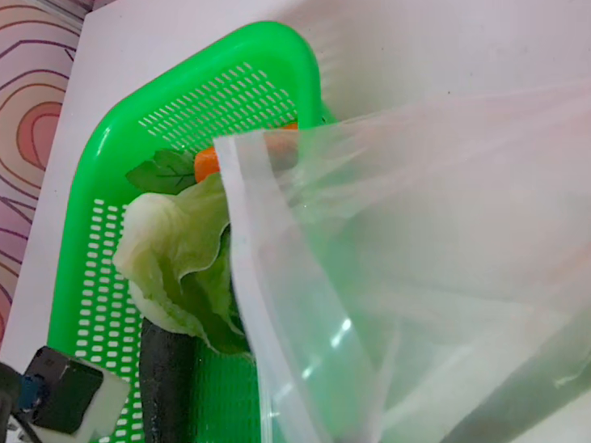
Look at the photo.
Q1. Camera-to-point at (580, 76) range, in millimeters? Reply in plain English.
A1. 308 millimetres.

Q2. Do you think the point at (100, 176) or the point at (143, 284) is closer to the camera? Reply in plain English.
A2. It's the point at (143, 284).

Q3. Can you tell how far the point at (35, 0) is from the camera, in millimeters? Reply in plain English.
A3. It's about 791 millimetres away.

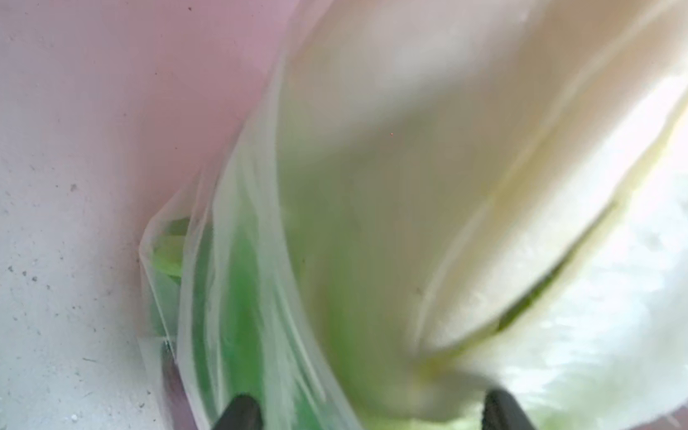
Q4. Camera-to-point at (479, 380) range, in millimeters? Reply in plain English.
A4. 102 millimetres.

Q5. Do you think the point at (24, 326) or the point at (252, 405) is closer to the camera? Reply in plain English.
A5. It's the point at (252, 405).

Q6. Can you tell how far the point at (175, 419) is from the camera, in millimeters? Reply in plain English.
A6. It's about 331 millimetres away.

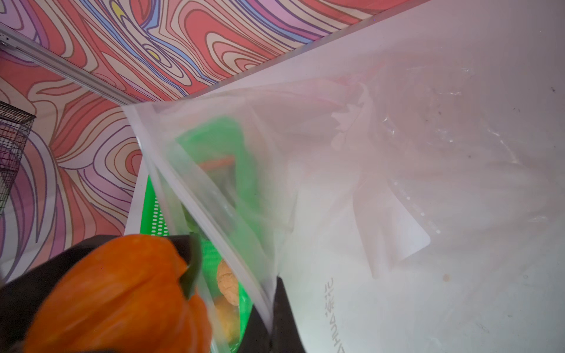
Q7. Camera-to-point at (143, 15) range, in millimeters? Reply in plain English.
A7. 435 millimetres.

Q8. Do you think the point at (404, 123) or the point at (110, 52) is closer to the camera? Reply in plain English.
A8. It's the point at (404, 123).

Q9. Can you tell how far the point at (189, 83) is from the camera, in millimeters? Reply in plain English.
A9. It's about 614 millimetres away.

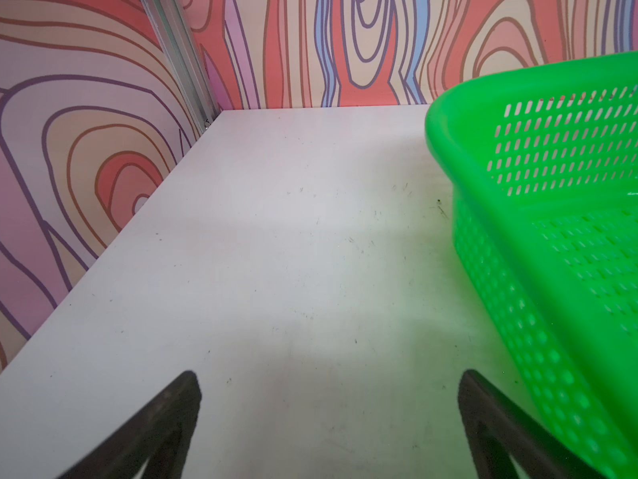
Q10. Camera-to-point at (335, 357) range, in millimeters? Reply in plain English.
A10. 168 millimetres.

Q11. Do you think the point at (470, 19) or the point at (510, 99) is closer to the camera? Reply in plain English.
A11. It's the point at (510, 99).

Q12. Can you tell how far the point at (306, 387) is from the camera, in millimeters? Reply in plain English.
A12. It's about 160 millimetres away.

